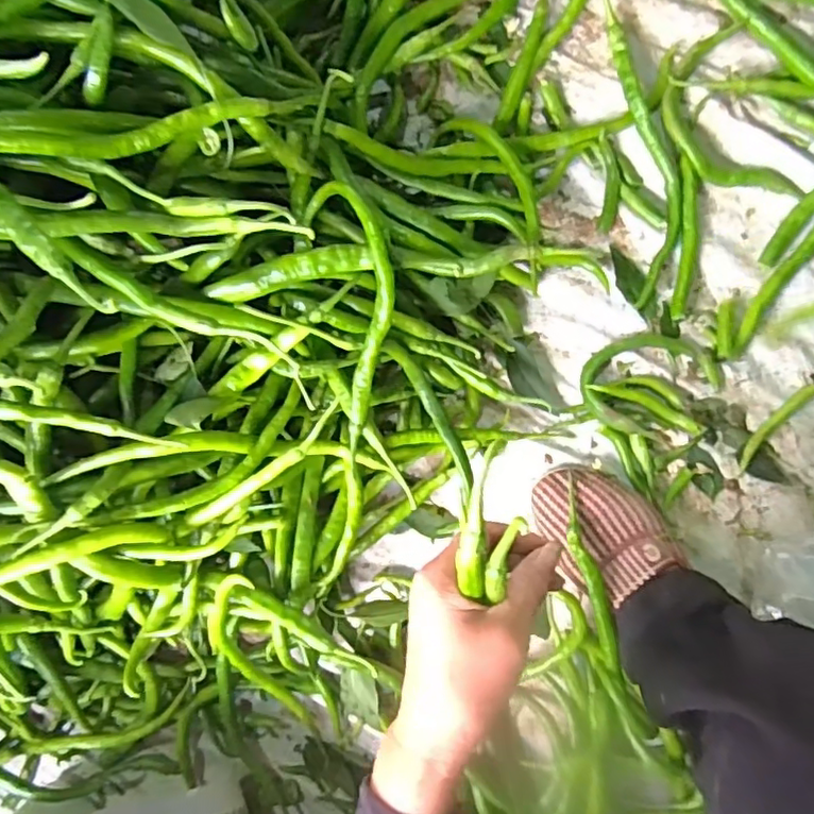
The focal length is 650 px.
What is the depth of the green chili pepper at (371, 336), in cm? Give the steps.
Edges: (319, 188), (366, 420)
Actual size ≈ 17.7 cm
Size in pixels = √((366 - 319)² + (420 - 188)²) = 237 px
Depth = focal length × actual size / size in pixels = 650 × 17.7 / 237 = 48.5 cm
